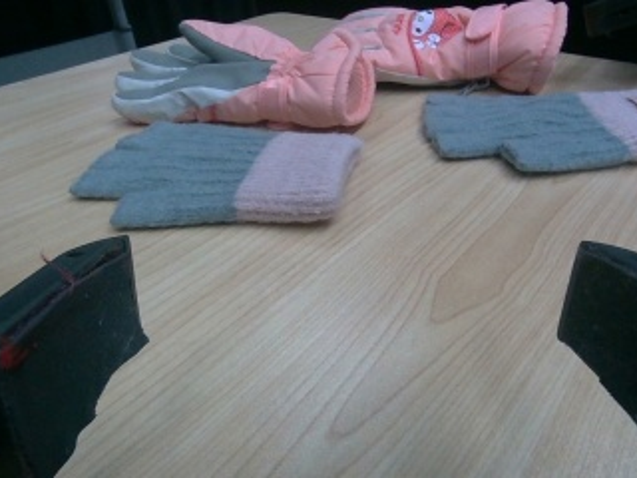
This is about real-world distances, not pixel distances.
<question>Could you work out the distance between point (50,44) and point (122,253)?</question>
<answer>1283 millimeters</answer>
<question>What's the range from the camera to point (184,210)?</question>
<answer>216 millimeters</answer>
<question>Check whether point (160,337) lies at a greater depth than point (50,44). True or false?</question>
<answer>False</answer>
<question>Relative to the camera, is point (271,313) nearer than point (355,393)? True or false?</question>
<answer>False</answer>
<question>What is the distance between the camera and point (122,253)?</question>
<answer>81 millimeters</answer>
